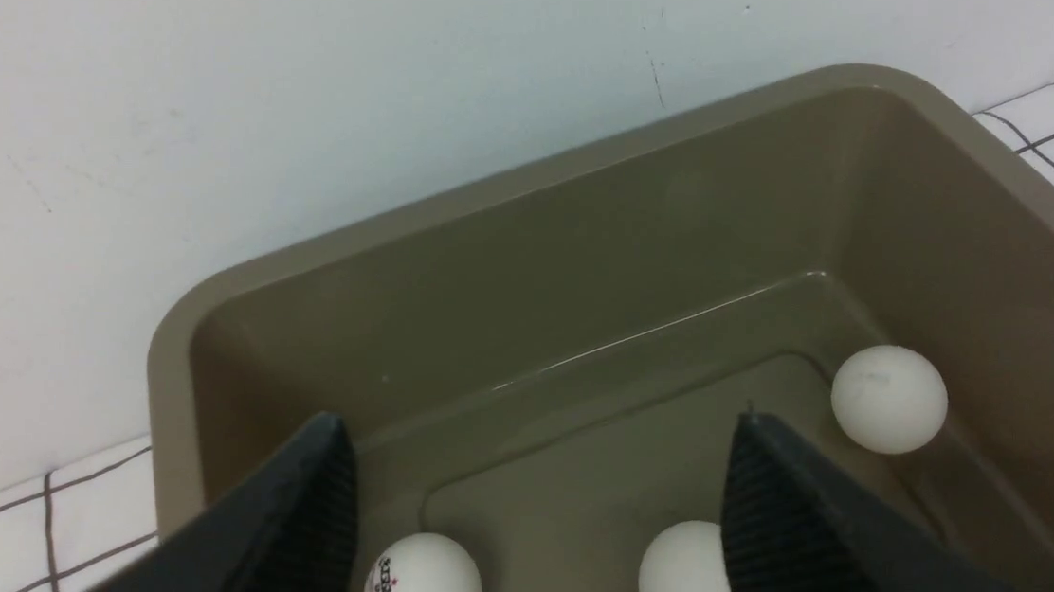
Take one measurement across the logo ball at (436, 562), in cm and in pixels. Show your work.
True size ≈ 3.4 cm
Opposite edges: (375, 562), (475, 562)
Size in pixels = 475 - 375 = 100 px
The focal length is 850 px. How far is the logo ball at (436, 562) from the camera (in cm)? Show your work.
Distance = focal length * true size / size in pixels = 850 * 3.4 / 100 = 28.9 cm
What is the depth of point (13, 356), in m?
0.313
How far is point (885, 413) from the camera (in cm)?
31.7
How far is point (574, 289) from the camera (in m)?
0.349
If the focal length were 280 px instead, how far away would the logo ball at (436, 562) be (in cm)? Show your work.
Distance = focal length * true size / size in pixels = 280 * 3.4 / 100 = 9.5 cm
